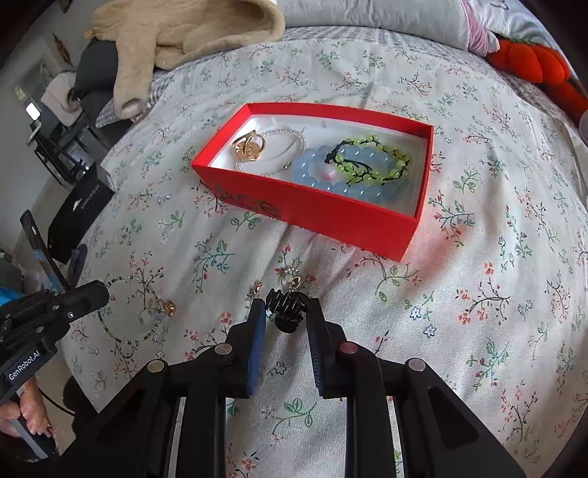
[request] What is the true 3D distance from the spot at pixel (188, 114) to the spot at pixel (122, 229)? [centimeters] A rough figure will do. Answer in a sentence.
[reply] The segment joining the spot at pixel (188, 114) and the spot at pixel (122, 229) has a length of 23 centimeters.
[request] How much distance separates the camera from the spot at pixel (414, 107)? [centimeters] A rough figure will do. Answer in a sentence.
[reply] Seen from the camera, the spot at pixel (414, 107) lies at a depth of 22 centimeters.
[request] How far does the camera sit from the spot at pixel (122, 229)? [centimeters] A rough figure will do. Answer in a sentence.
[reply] In this image, the depth of the spot at pixel (122, 229) is roughly 23 centimeters.
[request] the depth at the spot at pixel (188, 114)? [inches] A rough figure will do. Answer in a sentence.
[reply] The estimated depth of the spot at pixel (188, 114) from the camera is 13 inches.
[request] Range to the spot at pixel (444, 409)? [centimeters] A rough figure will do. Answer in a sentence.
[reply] From the lens, the spot at pixel (444, 409) is about 4 centimeters away.
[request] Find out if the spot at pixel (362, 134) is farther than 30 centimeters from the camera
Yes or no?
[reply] no
